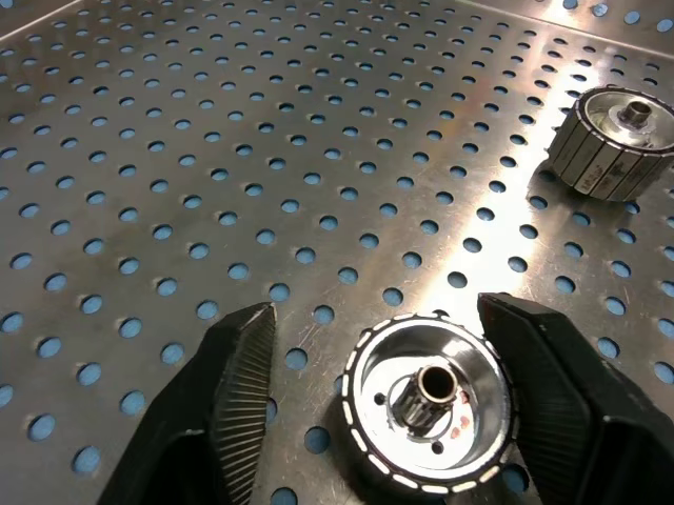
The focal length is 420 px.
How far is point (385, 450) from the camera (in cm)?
8.2
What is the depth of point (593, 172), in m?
0.145
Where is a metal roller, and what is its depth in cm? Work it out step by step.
Location: (612, 147)
Endpoints: (587, 193), (646, 95)
Size in the image = sqrt((646 - 587)^2 + (193 - 95)^2) = 114 px
True size ≈ 4.0 cm
Depth = focal length * true size / size in the image = 420 * 4.0 / 114 = 14.7 cm
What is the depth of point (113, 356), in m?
0.114
